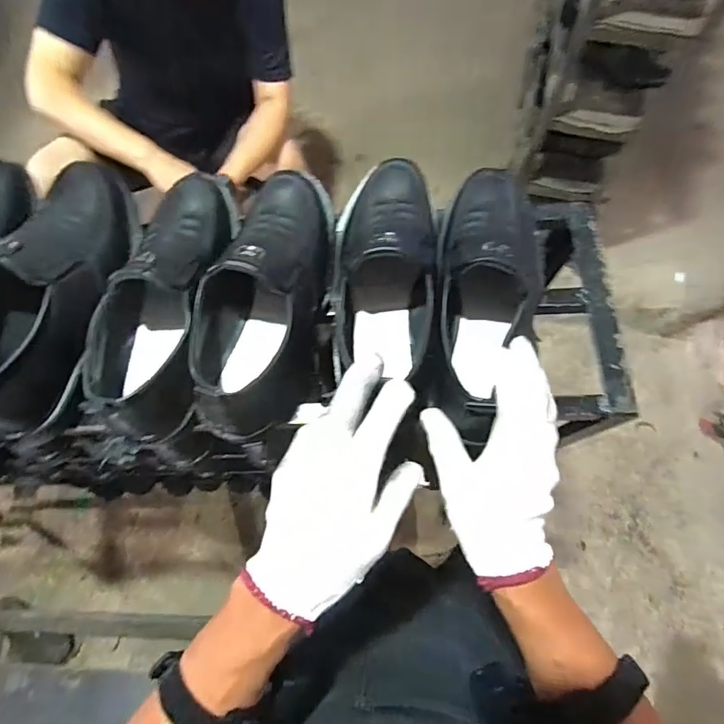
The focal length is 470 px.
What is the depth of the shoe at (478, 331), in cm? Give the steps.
Edge pixels: (482, 168), (475, 458)
Actual span parallel to the image plane ~ 26.0 cm
Span in pixels = sqrt((482 - 475)**2 + (458 - 168)**2) = 290 px
Depth = focal length * actual span / span in pixels = 470 * 26.0 / 290 = 42.1 cm
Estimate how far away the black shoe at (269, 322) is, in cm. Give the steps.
Edge pixels: (281, 171), (242, 442)
Actual span parallel to the image plane ~ 25.2 cm
Span in pixels = sqrt((281 - 242)**2 + (442 - 171)**2) = 274 px
Depth = focal length * actual span / span in pixels = 470 * 25.2 / 274 = 43.2 cm
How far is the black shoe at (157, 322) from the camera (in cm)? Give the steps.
Edge pixels: (198, 172), (129, 436)
Actual span parallel to the image plane ~ 25.3 cm
Span in pixels = sqrt((198 - 129)**2 + (436 - 172)**2) = 273 px
Depth = focal length * actual span / span in pixels = 470 * 25.3 / 273 = 43.6 cm
